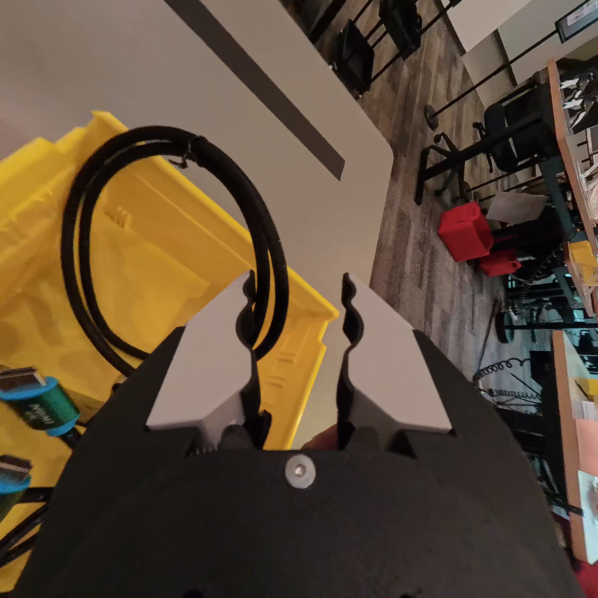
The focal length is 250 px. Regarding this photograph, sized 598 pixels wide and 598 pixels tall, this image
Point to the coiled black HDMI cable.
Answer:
(272,246)

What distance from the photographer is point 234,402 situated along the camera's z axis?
2.67 inches

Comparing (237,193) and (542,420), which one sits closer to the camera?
(237,193)

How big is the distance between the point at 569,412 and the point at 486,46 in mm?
4983

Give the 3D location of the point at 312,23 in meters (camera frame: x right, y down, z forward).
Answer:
(0.082, -1.668, 1.521)

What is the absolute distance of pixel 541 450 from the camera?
1508 mm

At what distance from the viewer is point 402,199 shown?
1949mm

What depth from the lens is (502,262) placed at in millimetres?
2628

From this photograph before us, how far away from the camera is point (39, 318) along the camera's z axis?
0.595 ft

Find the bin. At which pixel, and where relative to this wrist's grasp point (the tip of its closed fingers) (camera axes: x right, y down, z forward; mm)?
(145,258), offset (-140, -22, 76)

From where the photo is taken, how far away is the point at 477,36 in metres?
3.151

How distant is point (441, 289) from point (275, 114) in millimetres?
2204

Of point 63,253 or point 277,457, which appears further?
point 63,253

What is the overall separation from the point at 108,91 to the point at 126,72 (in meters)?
0.031

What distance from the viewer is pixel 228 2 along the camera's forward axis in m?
0.324

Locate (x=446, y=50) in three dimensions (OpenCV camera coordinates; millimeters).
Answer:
(1810, -3046, 3073)

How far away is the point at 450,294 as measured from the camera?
224.9cm

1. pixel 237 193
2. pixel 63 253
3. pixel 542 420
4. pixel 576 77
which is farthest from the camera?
pixel 576 77

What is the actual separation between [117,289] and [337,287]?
27.2 centimetres
